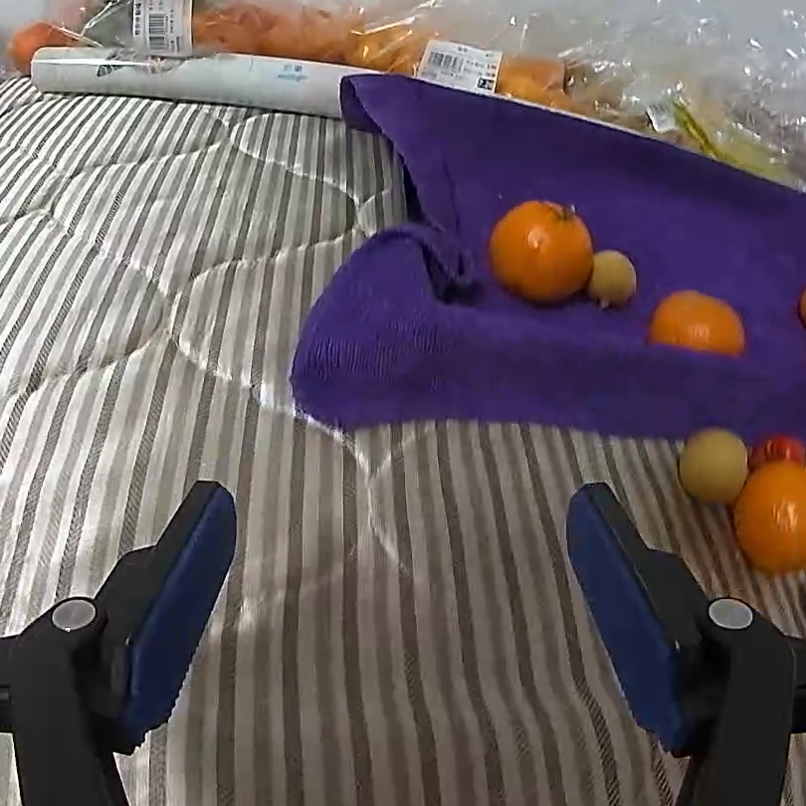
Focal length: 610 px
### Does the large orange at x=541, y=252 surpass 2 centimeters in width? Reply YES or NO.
YES.

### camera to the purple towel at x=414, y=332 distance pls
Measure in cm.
Approx. 18.7 centimeters.

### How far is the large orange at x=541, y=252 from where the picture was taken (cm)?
Approx. 23.7 centimeters.

